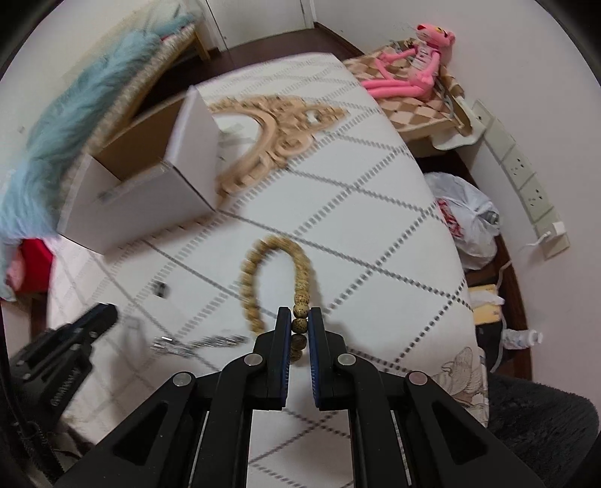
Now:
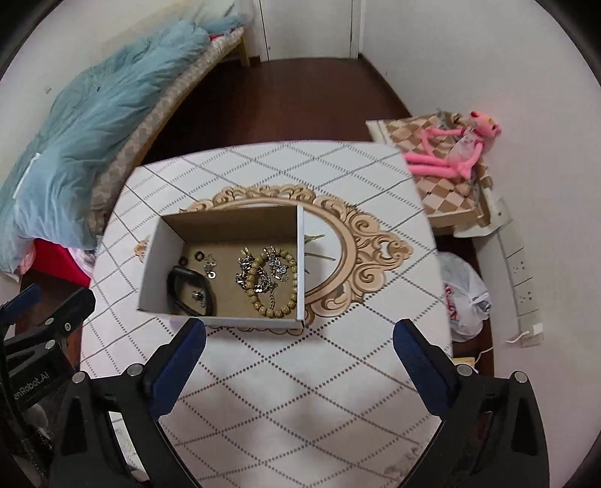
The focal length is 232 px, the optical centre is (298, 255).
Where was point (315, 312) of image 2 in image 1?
[227, 190]
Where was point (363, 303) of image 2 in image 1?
[286, 168]
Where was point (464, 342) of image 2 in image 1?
[479, 270]
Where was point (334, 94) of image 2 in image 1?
hidden
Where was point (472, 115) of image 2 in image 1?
[419, 28]
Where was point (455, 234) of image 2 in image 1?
[435, 145]
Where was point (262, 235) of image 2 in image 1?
hidden
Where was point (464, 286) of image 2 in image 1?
[461, 198]
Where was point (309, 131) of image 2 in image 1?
hidden
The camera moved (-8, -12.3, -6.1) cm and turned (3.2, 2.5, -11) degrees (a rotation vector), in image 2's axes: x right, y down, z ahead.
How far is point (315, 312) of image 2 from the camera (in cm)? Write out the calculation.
Match in image 1: (227, 190)
Lens distortion: small
With the camera's turn undone = (227, 190) rotated by (-3.2, -2.5, 11) degrees = (230, 190)
Parallax in y = 190 - 312 = -122 px
Pixels from centre = 190 - 255 = -65 px
Depth = (focal length * move down - pixels from centre * move ahead) / parallax = (232 * (-12.3) - (-65) * (-6.1)) / (-122) = (-2853.6 - 396.5) / (-122) = -3250.1 / (-122) = 26.6 cm
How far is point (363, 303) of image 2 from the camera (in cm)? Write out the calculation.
Match in image 1: (286, 168)
Lens distortion: small
With the camera's turn undone = (286, 168) rotated by (-3.2, -2.5, 11) degrees = (292, 181)
Parallax in y = 181 - 303 = -122 px
Pixels from centre = 181 - 255 = -74 px
Depth = (focal length * move down - pixels from centre * move ahead) / parallax = (232 * (-12.3) - (-74) * (-6.1)) / (-122) = (-2853.6 - 451.4) / (-122) = -3305 / (-122) = 27.1 cm
